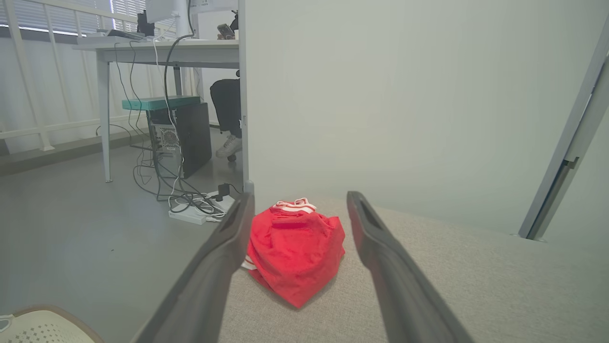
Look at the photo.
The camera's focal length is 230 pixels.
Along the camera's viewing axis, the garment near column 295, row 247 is 29.6 centimetres out.
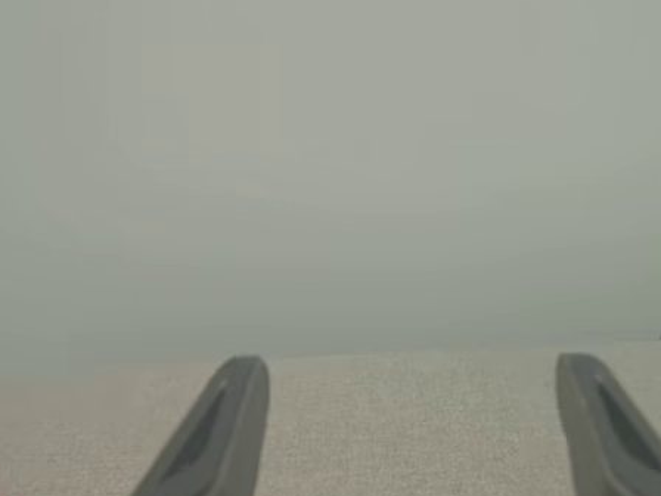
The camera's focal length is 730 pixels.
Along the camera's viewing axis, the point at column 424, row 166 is 66.6 centimetres out.
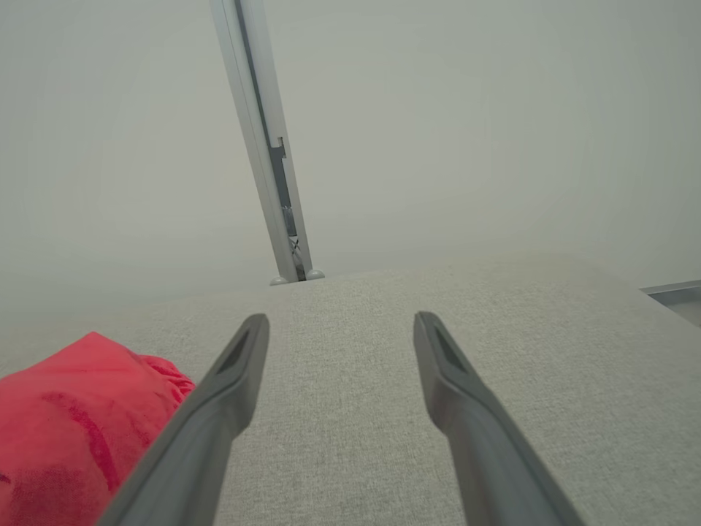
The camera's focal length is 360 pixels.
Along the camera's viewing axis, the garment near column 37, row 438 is 13.9 centimetres out.
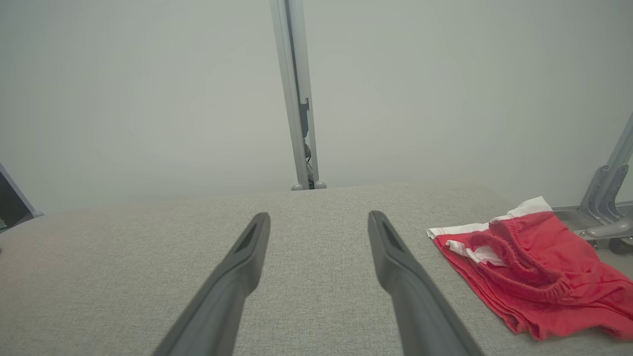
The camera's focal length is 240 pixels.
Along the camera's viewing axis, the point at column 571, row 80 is 61.8 centimetres out.
